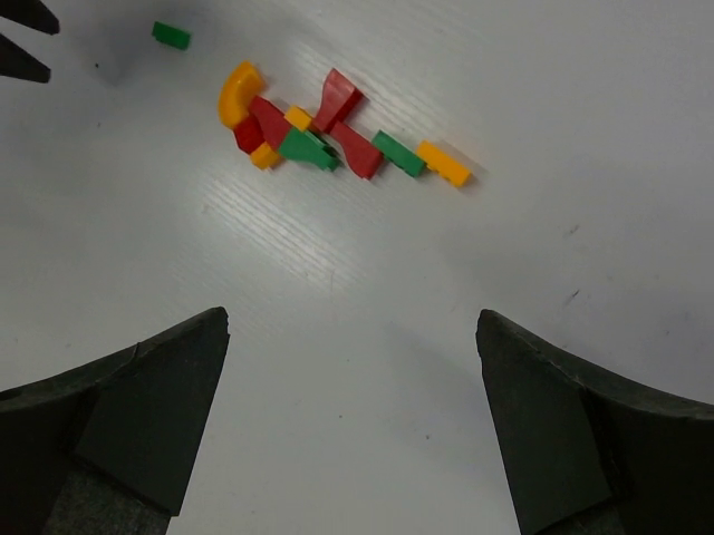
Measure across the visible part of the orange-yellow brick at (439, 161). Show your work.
True size ≈ 3.2 cm
Endpoints: (419, 147), (466, 181)
Size in pixels = sqrt((466 - 419)^2 + (181 - 147)^2) = 58 px
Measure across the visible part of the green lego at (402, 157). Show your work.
True size ≈ 3.3 cm
Endpoints: (374, 136), (421, 171)
Size in pixels = sqrt((421 - 374)^2 + (171 - 136)^2) = 59 px
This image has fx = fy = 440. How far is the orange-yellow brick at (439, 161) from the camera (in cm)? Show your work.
Depth = focal length * true size / size in pixels = 440 * 3.2 / 58 = 24.3 cm
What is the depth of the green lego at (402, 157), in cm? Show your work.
Depth = focal length * true size / size in pixels = 440 * 3.3 / 59 = 24.6 cm
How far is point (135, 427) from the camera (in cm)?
9.2
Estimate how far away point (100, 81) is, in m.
0.314
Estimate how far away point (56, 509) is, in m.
0.071
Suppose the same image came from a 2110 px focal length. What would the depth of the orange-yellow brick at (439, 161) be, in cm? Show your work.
Depth = focal length * true size / size in pixels = 2110 * 3.2 / 58 = 116.4 cm
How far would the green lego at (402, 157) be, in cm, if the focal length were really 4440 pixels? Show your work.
Depth = focal length * true size / size in pixels = 4440 * 3.3 / 59 = 248.3 cm
